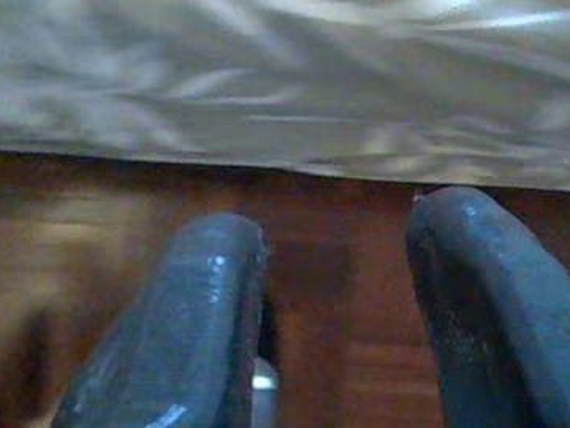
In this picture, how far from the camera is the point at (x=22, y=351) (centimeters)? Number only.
68.7
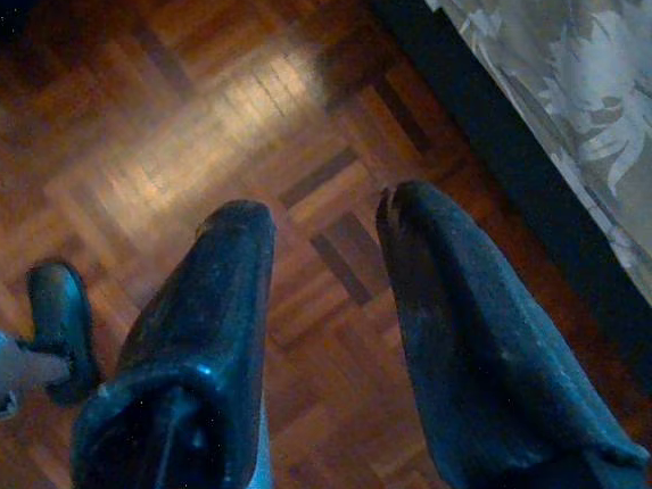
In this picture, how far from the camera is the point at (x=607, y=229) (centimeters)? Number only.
47.2
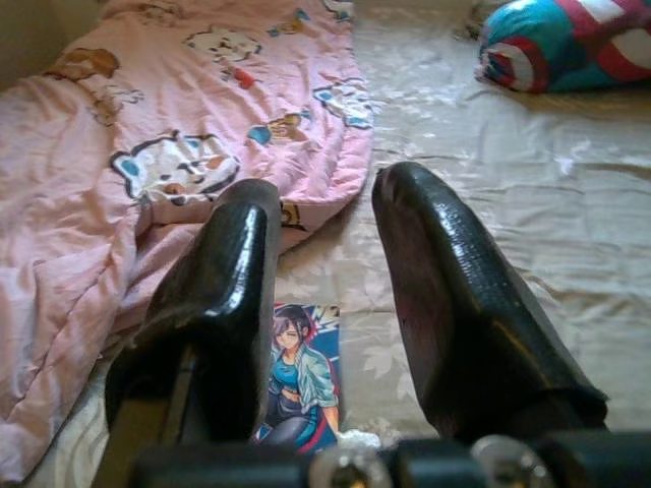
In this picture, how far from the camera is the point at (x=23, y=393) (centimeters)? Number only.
35.5
